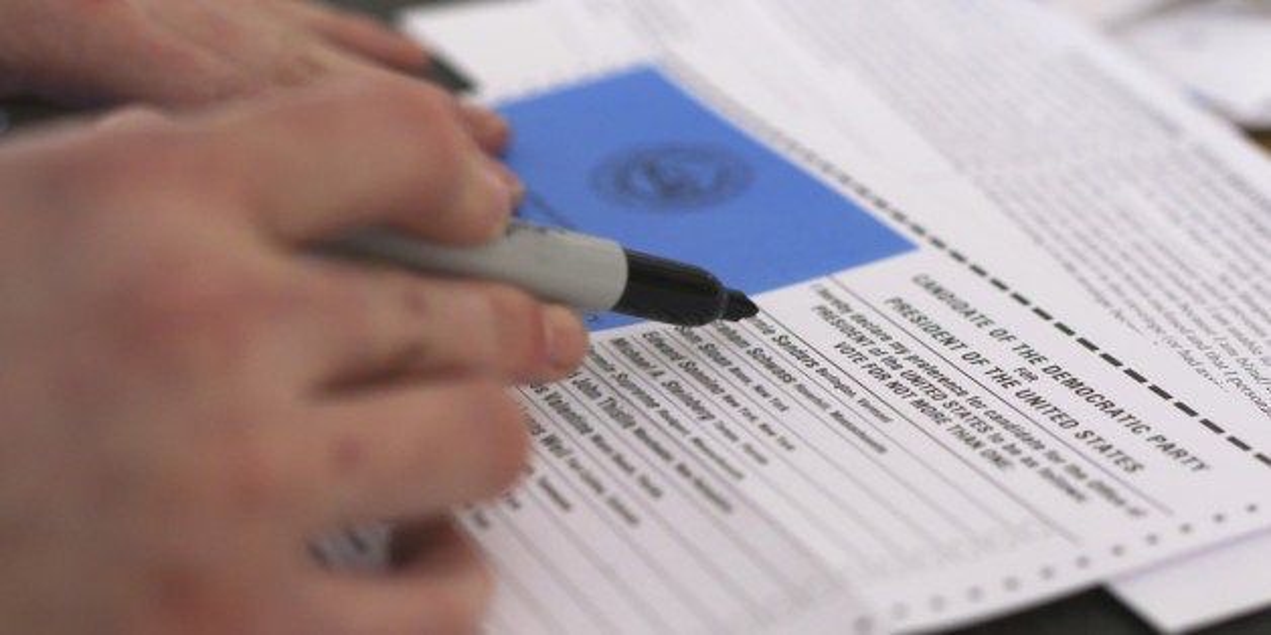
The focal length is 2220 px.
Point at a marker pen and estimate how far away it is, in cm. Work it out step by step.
Location: (567, 274)
Edges: (328, 245), (757, 310)
Span in pixels = √((757 - 328)² + (310 - 245)²) = 434 px
Physical span ≈ 8.5 cm
Distance from the camera = focal length · physical span / span in pixels = 2220 · 8.5 / 434 = 43.5 cm
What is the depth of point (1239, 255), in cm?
52.3
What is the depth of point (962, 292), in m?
0.495
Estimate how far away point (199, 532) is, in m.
0.361
